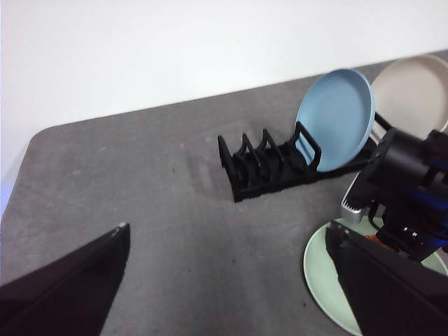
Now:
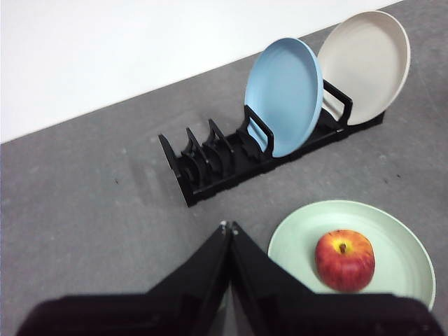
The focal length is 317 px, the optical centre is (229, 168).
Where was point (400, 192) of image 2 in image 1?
hidden
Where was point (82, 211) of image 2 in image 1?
[142, 191]
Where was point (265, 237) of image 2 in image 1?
[302, 240]
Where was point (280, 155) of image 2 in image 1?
[323, 170]
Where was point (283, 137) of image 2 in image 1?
[328, 155]
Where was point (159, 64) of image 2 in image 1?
[221, 73]
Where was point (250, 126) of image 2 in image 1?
[298, 140]
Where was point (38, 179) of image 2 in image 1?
[105, 158]
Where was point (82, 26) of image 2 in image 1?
[164, 33]
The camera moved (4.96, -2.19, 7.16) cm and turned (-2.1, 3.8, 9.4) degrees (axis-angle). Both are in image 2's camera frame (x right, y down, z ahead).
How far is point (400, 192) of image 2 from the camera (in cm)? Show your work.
Same point in image 1: hidden, so can't triangulate
Estimated depth ≈ 49.6 cm
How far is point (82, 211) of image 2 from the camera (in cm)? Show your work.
Same point in image 1: (142, 191)
Lens distortion: small
Without the rotation = (142, 191) rotated by (2.1, -3.8, -9.4) degrees = (123, 196)
Parallax in x = 123 - 82 = 41 px
Pixels from centre = 123 - 229 = -106 px
Depth = (focal length * move right - pixels from centre * move ahead) / parallax = (317 * 4.96 - (-106) * 7.16) / 41 = (1572.32 - (-758.96)) / 41 = 2331.28 / 41 = 56.9 cm
